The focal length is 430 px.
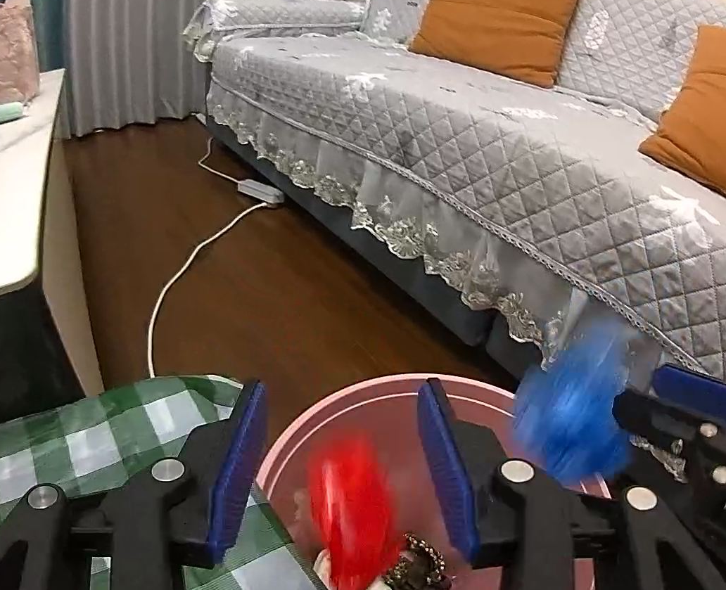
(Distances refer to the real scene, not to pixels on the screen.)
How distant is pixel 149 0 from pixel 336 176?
4.867 feet

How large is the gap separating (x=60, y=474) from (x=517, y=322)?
1.873 feet

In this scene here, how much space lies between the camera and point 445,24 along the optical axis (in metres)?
1.117

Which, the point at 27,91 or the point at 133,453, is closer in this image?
the point at 133,453

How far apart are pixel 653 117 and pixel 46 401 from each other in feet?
4.009

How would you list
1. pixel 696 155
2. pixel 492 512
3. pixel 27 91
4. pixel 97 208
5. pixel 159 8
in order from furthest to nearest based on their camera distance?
pixel 159 8, pixel 97 208, pixel 27 91, pixel 696 155, pixel 492 512

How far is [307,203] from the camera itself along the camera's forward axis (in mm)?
1016

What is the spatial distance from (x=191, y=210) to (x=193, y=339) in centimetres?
52.0

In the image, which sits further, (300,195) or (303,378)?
(300,195)

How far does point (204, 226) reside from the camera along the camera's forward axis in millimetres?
1045

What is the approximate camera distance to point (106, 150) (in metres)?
1.474

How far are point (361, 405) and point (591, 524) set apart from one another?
265 mm

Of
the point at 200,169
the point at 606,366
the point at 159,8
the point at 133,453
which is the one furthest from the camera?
the point at 159,8

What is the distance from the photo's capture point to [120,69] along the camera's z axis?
1541 millimetres

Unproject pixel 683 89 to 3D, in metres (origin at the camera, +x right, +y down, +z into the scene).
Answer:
(0.538, -0.332, 0.511)

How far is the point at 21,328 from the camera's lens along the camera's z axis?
0.183 meters

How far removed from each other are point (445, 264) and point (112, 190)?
1.095 metres

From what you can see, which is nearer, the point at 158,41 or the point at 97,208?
the point at 97,208

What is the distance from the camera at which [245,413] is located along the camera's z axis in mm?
103

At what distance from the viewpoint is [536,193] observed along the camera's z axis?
507 millimetres

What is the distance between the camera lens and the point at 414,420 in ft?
1.154

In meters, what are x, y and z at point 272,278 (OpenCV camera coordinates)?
(-0.190, -0.035, 0.900)

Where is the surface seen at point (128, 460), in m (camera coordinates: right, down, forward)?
(-0.132, 0.096, 0.208)
